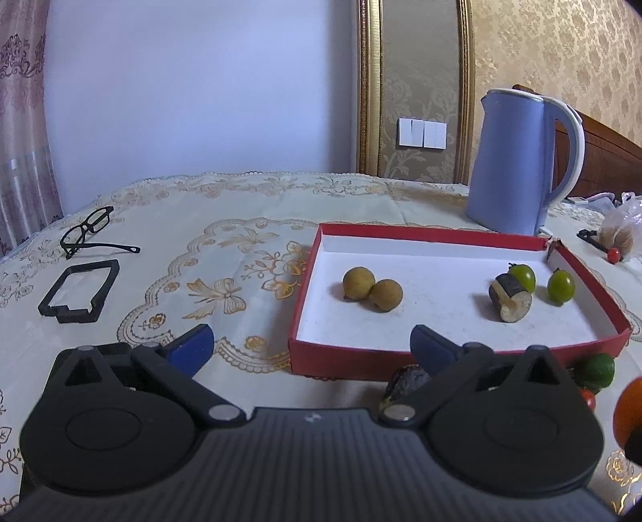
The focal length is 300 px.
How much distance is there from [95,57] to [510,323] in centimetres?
135.4

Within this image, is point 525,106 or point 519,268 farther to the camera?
point 525,106

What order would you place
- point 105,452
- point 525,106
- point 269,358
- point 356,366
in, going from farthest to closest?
1. point 525,106
2. point 269,358
3. point 356,366
4. point 105,452

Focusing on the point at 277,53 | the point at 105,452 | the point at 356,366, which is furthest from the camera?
the point at 277,53

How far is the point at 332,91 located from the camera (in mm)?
876

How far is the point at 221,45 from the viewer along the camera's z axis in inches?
30.48

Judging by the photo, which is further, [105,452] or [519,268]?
[519,268]

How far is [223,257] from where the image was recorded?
13.35 inches

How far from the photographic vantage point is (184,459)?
45 millimetres

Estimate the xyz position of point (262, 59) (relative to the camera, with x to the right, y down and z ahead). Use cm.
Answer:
(-16.2, -62.8, 81.2)

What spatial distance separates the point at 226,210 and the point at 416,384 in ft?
1.371

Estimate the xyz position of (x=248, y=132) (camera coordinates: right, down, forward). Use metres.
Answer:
(-0.210, -0.400, 0.918)

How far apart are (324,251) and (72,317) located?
0.944 ft

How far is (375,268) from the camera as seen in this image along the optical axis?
31.2 cm

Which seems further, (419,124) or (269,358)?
(419,124)

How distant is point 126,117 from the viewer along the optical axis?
836 mm

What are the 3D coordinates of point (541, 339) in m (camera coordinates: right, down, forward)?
(0.206, 0.077, 0.203)

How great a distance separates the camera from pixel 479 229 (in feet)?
1.369

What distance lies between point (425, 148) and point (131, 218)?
2.839ft

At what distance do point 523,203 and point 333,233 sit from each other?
311 millimetres

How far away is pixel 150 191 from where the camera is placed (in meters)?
0.614

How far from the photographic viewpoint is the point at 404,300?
0.262 meters

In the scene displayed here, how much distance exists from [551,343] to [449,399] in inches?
8.93
